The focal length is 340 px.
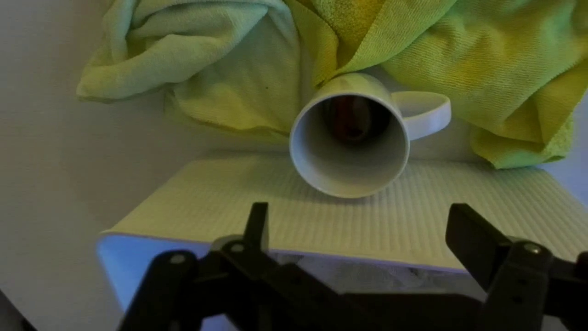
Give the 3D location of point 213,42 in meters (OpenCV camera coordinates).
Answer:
(-0.067, -0.103, 0.277)

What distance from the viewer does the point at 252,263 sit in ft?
0.35

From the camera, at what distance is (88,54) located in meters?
0.36

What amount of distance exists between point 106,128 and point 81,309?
410 millimetres

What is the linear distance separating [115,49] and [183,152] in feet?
0.43

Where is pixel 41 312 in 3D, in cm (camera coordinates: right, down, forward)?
(-49.5, 28.1, 65.6)

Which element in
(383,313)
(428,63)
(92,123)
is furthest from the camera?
(92,123)

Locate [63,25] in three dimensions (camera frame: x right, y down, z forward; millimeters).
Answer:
(-240, -147, 348)

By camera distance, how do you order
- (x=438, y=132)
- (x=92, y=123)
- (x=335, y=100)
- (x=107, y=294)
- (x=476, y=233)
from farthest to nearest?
(x=107, y=294) → (x=92, y=123) → (x=438, y=132) → (x=335, y=100) → (x=476, y=233)

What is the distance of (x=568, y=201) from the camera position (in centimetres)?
26.0

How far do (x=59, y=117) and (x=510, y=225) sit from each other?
48.0 cm

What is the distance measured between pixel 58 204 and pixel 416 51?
1.673 feet

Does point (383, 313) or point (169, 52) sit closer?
point (383, 313)

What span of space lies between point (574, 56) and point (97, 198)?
21.16 inches

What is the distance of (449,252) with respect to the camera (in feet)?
0.69

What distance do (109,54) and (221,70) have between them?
0.10m

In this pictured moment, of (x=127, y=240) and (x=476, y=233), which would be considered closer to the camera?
(x=476, y=233)

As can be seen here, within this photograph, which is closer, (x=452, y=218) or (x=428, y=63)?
(x=452, y=218)

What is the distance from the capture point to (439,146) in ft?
1.08

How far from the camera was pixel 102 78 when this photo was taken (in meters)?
0.30

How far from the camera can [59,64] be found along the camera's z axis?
372mm

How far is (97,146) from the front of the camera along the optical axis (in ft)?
1.37

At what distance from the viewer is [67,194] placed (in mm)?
472
